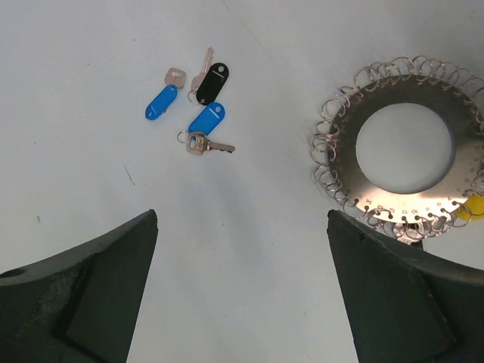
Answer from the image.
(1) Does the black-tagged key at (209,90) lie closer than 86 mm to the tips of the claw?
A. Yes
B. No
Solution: B. No
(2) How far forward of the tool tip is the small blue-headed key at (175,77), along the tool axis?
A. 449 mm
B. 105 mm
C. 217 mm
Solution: C. 217 mm
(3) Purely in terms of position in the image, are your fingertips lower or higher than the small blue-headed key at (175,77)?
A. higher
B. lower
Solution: B. lower
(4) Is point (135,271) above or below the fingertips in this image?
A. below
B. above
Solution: A. below
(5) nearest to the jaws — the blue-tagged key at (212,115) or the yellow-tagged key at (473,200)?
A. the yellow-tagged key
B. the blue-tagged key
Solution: B. the blue-tagged key
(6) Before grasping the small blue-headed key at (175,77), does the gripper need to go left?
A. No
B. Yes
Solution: B. Yes
